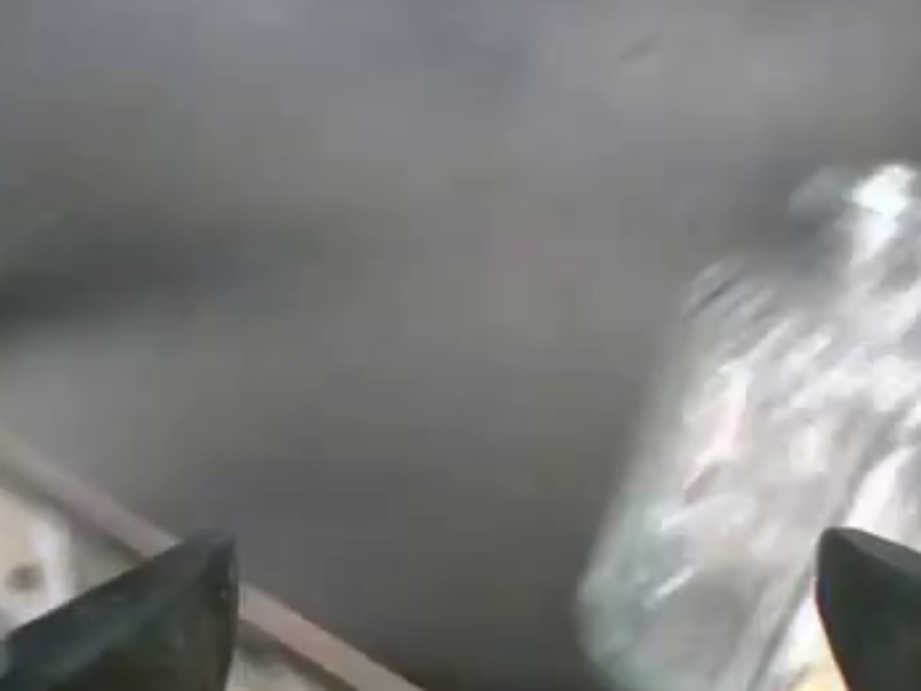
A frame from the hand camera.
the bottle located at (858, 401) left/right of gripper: right
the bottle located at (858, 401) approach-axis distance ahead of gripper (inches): 2.7
